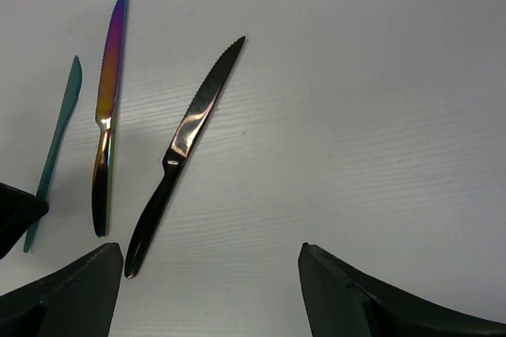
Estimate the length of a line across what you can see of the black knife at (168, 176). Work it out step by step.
Real size: about 20.0 cm
Opposite edges: (125, 271), (227, 49)
Size in pixels = sqrt((227 - 125)^2 + (271 - 49)^2) = 244 px
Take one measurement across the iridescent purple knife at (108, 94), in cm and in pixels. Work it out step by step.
Real size: about 20.2 cm
Opposite edges: (97, 234), (116, 2)
Size in pixels = sqrt((116 - 97)^2 + (234 - 2)^2) = 233 px
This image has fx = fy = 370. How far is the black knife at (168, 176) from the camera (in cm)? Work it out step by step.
Depth = focal length * real size / size in pixels = 370 * 20.0 / 244 = 30.3 cm
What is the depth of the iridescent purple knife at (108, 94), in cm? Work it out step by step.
Depth = focal length * real size / size in pixels = 370 * 20.2 / 233 = 32.1 cm
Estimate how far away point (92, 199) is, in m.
0.327
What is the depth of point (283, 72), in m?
0.277
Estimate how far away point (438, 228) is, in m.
0.245
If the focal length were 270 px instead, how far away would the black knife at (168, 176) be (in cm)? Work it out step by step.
Depth = focal length * real size / size in pixels = 270 * 20.0 / 244 = 22.1 cm
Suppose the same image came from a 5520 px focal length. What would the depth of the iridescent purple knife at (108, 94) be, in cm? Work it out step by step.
Depth = focal length * real size / size in pixels = 5520 * 20.2 / 233 = 478.6 cm
